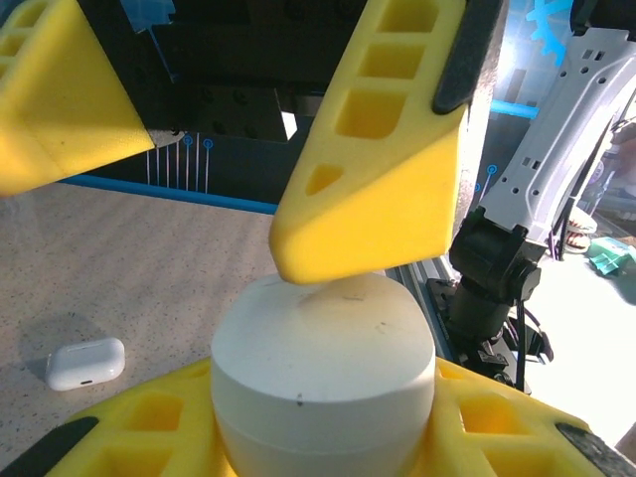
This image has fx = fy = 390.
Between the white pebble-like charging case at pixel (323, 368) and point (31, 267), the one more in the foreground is the white pebble-like charging case at pixel (323, 368).
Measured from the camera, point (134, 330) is 39.3 centimetres away.
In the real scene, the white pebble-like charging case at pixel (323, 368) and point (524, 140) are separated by 40.4 centimetres, point to point.
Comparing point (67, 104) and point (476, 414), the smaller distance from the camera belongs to point (476, 414).
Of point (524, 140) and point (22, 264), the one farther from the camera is point (22, 264).
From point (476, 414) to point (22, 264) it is 54.4 centimetres.
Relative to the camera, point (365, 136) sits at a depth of 7.3 centimetres.
